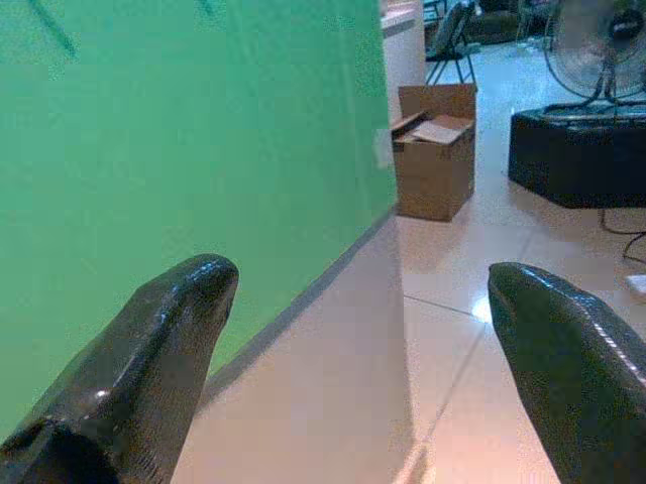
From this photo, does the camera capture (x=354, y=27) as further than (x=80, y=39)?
Yes

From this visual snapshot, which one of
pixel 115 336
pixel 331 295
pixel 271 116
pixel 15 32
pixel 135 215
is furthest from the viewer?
pixel 331 295

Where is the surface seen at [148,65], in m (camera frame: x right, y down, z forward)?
(-0.098, -0.098, 0.225)

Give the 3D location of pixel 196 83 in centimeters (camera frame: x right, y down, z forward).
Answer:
(-7.9, -9.8, 25.1)

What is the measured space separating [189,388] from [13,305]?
164 mm

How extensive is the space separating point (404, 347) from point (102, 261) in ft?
1.613

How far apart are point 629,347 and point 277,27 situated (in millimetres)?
300

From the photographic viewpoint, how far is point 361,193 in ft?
1.413

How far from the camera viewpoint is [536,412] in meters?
0.082

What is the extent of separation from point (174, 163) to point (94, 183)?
0.048 metres

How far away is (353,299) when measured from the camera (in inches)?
18.27

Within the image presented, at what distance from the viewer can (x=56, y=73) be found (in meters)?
0.191

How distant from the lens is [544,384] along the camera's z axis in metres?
0.078

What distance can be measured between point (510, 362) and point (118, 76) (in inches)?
8.83

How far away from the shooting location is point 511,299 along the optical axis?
0.090m

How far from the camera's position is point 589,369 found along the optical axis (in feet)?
0.220

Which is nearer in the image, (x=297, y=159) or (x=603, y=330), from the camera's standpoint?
(x=603, y=330)

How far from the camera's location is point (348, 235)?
424 mm

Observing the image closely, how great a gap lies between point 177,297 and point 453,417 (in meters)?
0.895

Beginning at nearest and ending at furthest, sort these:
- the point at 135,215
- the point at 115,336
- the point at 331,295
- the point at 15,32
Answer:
the point at 115,336 < the point at 15,32 < the point at 135,215 < the point at 331,295

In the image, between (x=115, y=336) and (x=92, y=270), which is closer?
(x=115, y=336)

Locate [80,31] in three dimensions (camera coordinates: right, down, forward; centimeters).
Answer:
(-11.8, -10.2, 19.6)

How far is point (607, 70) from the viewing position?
127.1 centimetres
